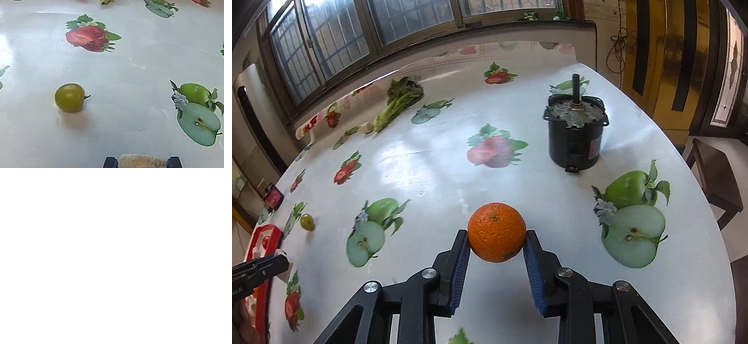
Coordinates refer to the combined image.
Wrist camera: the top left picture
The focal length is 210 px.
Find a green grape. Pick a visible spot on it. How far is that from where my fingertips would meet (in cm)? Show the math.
Where the fingertips would meet: at (140, 163), depth ≈ 13.1 cm
Green grape: at (70, 97), depth ≈ 17.4 cm
Ahead = object depth − fingertip depth = 17.4 − 13.1 = 4.3 cm
Right of the fingertips ≈ -6.1 cm
Down from the fingertips ≈ -4.5 cm
Total distance = √(ahead² + right² + down²) = √(4.3² + (-6.1)² + (-4.5)²) = 8.7 cm
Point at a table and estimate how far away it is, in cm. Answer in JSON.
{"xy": [152, 77], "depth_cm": 25.1}
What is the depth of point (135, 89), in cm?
23.1
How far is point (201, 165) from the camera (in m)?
0.20
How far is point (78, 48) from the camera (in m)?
0.24
